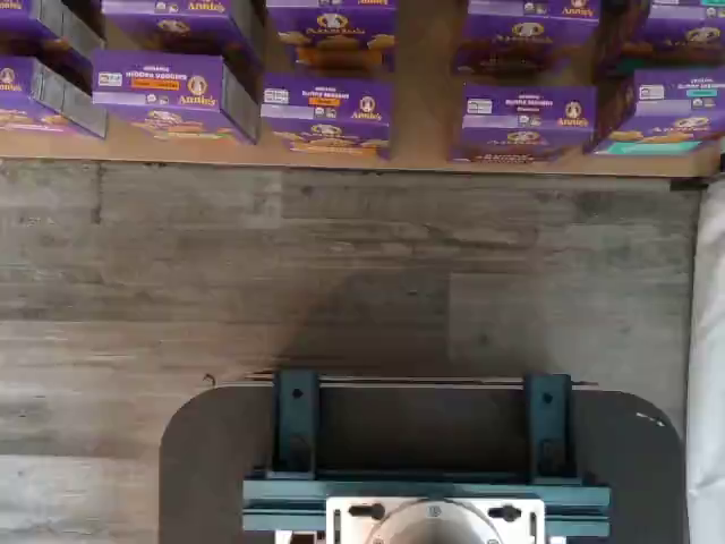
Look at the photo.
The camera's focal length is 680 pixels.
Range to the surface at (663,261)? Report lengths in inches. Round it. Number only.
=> 39
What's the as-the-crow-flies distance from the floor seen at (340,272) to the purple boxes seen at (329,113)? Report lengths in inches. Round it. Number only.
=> 13
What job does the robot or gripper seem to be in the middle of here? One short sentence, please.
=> It seems to be handling or stocking packaged food on a store shelf, though nothing is clearly being gripped yet.
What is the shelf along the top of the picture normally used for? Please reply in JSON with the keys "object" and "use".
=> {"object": "shelf", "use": "holding and displaying products"}
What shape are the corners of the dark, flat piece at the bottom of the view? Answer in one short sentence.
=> Its visible corners are rounded.
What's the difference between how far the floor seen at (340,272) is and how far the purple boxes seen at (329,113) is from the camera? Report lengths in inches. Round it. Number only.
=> 11
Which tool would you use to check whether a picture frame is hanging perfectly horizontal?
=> A spirit level
